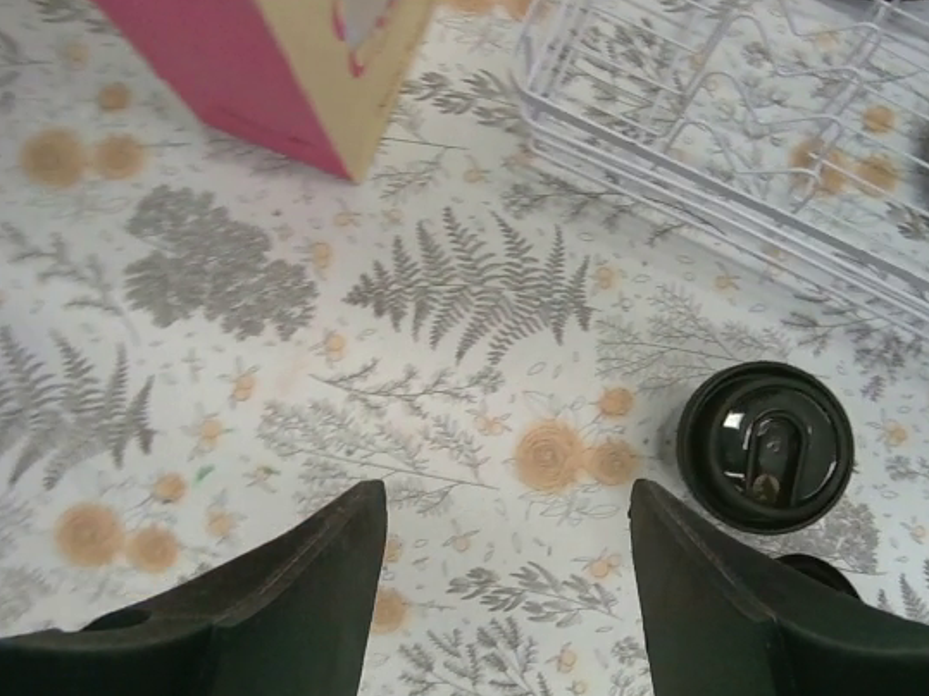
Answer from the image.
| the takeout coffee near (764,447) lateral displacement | 12.5 cm right |
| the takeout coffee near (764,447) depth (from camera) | 33.3 cm |
